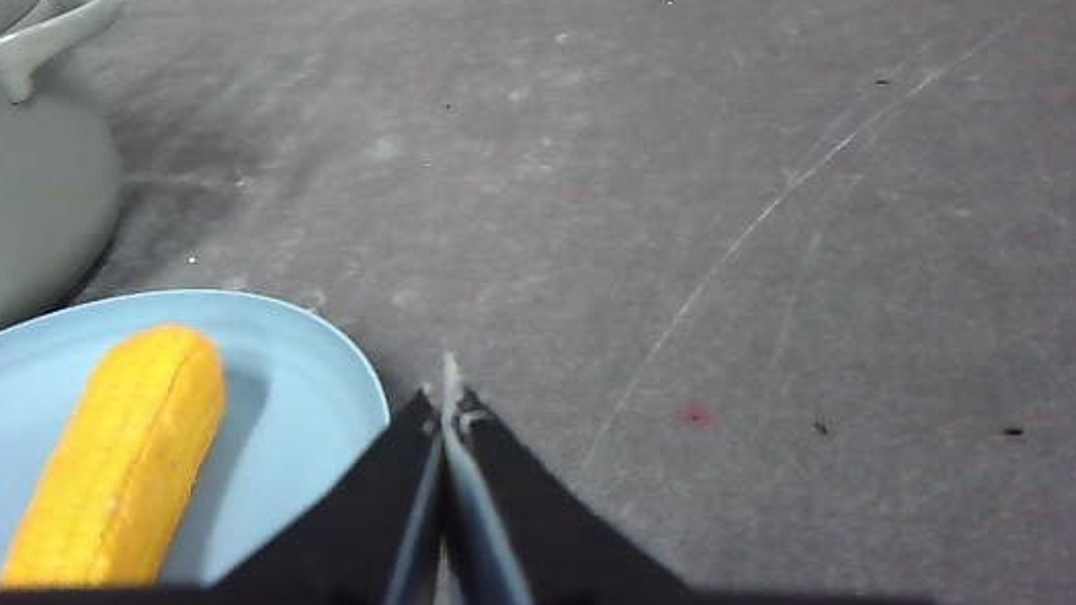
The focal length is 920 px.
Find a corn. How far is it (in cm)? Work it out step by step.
Pixel: (128, 452)
Endpoints: (58, 441), (190, 497)
Span in pixels = sqrt((190 - 58)^2 + (497 - 441)^2) = 143 px
Real span: about 4.2 cm
Distance from the camera = focal length * real span / span in pixels = 920 * 4.2 / 143 = 27.0 cm
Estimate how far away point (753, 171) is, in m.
0.408
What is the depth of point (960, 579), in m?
0.232
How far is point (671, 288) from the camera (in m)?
0.348
